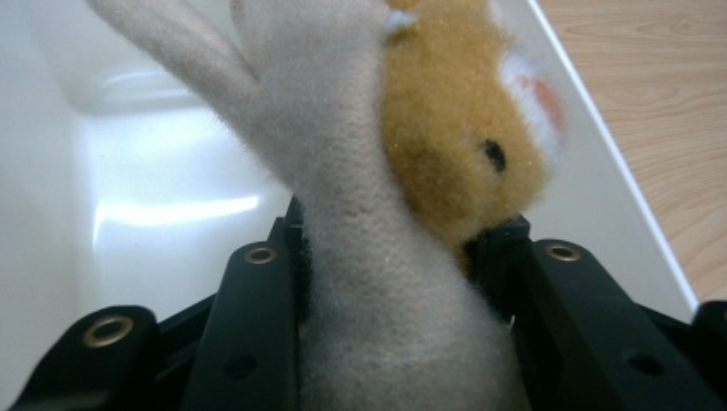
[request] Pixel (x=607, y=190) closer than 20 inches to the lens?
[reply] Yes
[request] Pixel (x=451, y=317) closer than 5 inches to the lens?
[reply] Yes
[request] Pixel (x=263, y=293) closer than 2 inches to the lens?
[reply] No
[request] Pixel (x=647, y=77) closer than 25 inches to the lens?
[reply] Yes
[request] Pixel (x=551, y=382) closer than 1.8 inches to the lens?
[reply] No
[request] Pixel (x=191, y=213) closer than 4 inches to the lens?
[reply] No
